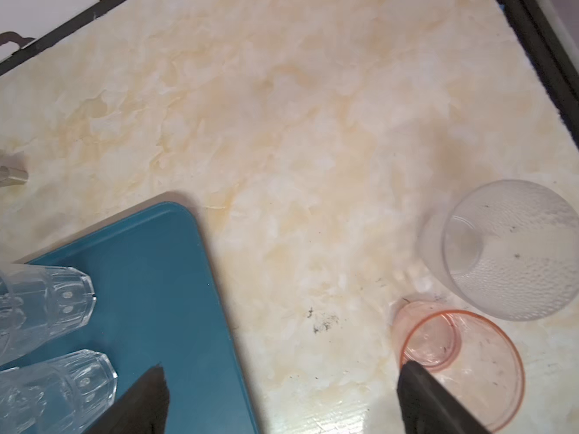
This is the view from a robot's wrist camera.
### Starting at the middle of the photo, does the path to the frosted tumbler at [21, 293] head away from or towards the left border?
towards

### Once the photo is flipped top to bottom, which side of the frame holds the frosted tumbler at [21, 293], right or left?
left

